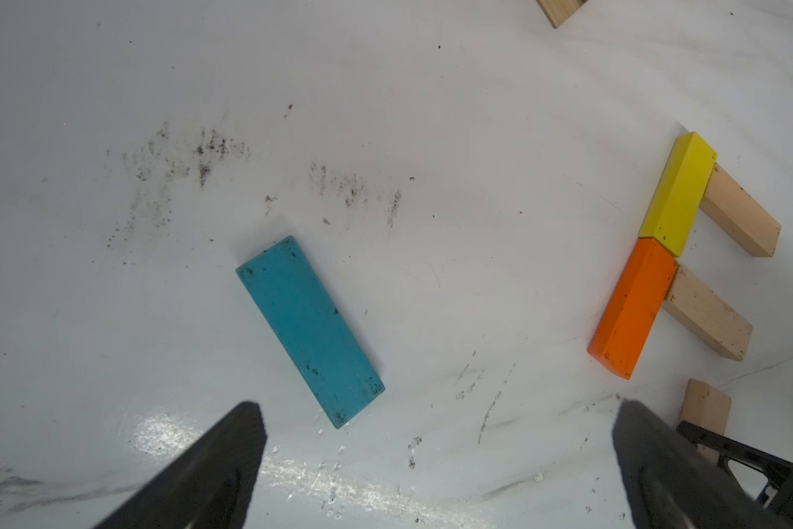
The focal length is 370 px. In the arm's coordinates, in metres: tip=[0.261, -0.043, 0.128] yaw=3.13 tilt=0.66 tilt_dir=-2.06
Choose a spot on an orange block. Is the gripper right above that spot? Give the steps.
Orange block: pixel (635, 308)
Spot straight below the gripper: (370, 336)
Error right in the image ≈ 0.176 m
Error up in the image ≈ 0.008 m
Image right, in the arm's axes = (cos(yaw), sin(yaw)) = (cos(3.13), sin(3.13)) = (-1.000, 0.012)
Image up, in the arm's axes = (-sin(yaw), cos(yaw)) = (-0.012, -1.000)
Move = error right × image right + error up × image up = 0.176 × (-1.000, 0.012) + 0.008 × (-0.012, -1.000) = (-0.176, -0.006) m
New position = tip + move = (0.261, -0.043) + (-0.176, -0.006) = (0.085, -0.049) m
Length of the move = √((-0.176)² + (-0.006)²) = 0.176 m
Lined up (within 0.02 m)? 0.176 ≥ 0.02, so no
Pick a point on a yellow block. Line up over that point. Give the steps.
Yellow block: pixel (680, 194)
Spot straight below the gripper: (370, 336)
Error right in the image ≈ 0.224 m
Error up in the image ≈ 0.084 m
Image right, in the arm's axes = (cos(yaw), sin(yaw)) = (cos(3.13), sin(3.13)) = (-1.000, 0.012)
Image up, in the arm's axes = (-sin(yaw), cos(yaw)) = (-0.012, -1.000)
Move = error right × image right + error up × image up = 0.224 × (-1.000, 0.012) + 0.084 × (-0.012, -1.000) = (-0.225, -0.081) m
New position = tip + move = (0.261, -0.043) + (-0.225, -0.081) = (0.036, -0.124) m
Length of the move = √((-0.225)² + (-0.081)²) = 0.239 m
Already lined up (within 0.02 m)? 0.239 ≥ 0.02, so no
